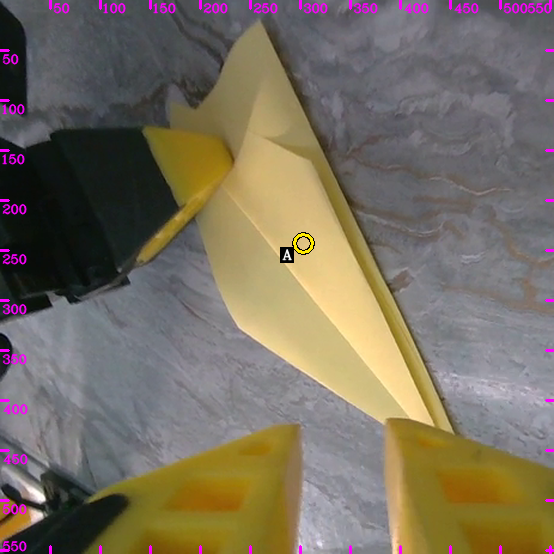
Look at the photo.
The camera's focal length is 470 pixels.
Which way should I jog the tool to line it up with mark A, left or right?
That's left.
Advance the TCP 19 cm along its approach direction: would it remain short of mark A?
no
